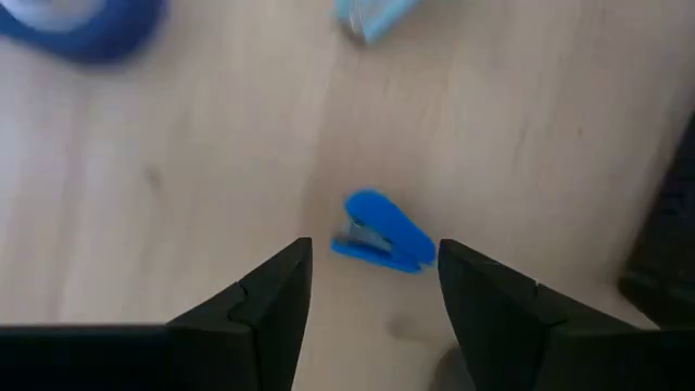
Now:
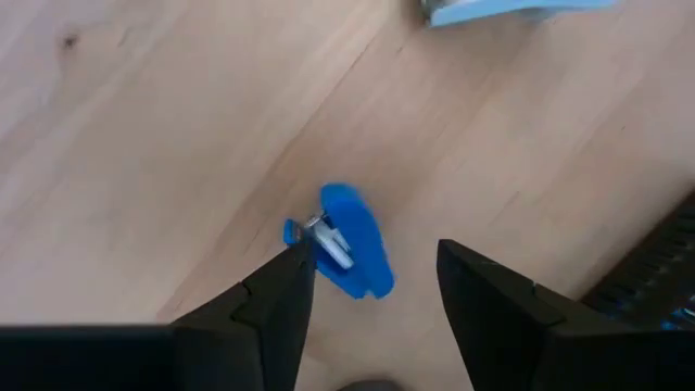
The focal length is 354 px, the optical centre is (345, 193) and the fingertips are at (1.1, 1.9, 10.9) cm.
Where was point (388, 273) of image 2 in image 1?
[430, 244]
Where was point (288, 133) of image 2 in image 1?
[306, 169]
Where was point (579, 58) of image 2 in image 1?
out of view
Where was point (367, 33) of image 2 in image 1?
[327, 70]
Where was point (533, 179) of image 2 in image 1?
[530, 114]
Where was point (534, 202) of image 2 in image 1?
[544, 132]
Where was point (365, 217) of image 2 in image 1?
[390, 209]
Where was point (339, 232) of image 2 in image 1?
[371, 227]
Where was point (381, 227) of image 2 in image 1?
[407, 212]
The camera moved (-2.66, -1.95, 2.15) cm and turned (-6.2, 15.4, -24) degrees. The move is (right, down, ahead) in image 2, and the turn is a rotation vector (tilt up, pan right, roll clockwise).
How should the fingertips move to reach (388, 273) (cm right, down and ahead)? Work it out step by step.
Match in image 1: (430, 244)
Lens distortion: small
Corrected for the turn = (430, 244) rotated by (6.2, -15.4, 24) degrees = (316, 215)
Shift in x = 316 − 388 = -72 px
Pixels from centre = 316 − 345 = -29 px
Depth = (focal length × move right − pixels from centre × move ahead) / shift = (354 × (-2.66) − (-29) × 2.15) / (-72) = (-941.64 − (-62.35)) / (-72) = -879.29 / (-72) = 12.2 cm
Right of the camera = (x − centre x) × depth / focal length = (388 − 345) × 12.2 / 354 = 1.5 cm
Down from the camera = (y − centre y) × depth / focal length = (273 − 193) × 12.2 / 354 = 2.8 cm
From the fingertips = (right, down, depth) − fingertips = (1.5, 2.8, 12.2) − (1.1, 1.9, 10.9) = (0.4, 0.9, 1.3) cm
Is that point where the fingertips would close? maybe
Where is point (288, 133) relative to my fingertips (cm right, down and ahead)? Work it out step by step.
Match in image 1: (306, 169)
Lens distortion: small
Corrected for the turn = (306, 169) rotated by (6.2, -15.4, 24) degrees = (229, 92)
Shift in x = 229 − 288 = -59 px
Pixels from centre = 229 − 345 = -116 px
Depth = (focal length × move right − pixels from centre × move ahead) / shift = (354 × (-2.66) − (-116) × 2.15) / (-59) = (-941.64 − (-249.4)) / (-59) = -692.24 / (-59) = 11.7 cm
Right of the camera = (x − centre x) × depth / focal length = (288 − 345) × 11.7 / 354 = -1.9 cm
Down from the camera = (y − centre y) × depth / focal length = (133 − 193) × 11.7 / 354 = -2.0 cm
From the fingertips = (right, down, depth) − fingertips = (-1.9, -2.0, 11.7) − (1.1, 1.9, 10.9) = (-3.0, -3.9, 0.8) cm
Is that point where the fingertips would close? no
